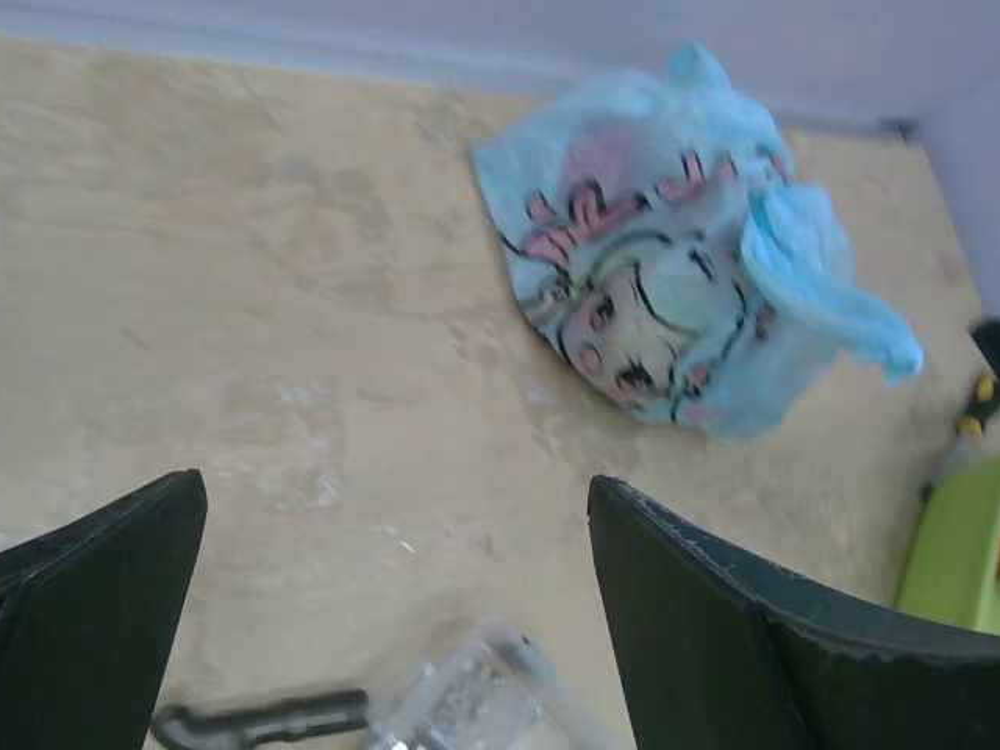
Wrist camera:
Suppose the image is mirrored across its horizontal midline. Is the bag at (678,253) then left or right of centre?
Answer:
right
Which side of centre, left or right, is the only one the part of the lime-green tray at (955,592) is present in?
Answer:
right
Does the left side of the frame lie nearer to the lime-green tray at (955,592) than the right side does?
Answer:
no
If the bag at (678,253) were nudged toward the picture's centre line, which way would it travel, left or right?
Answer:
left
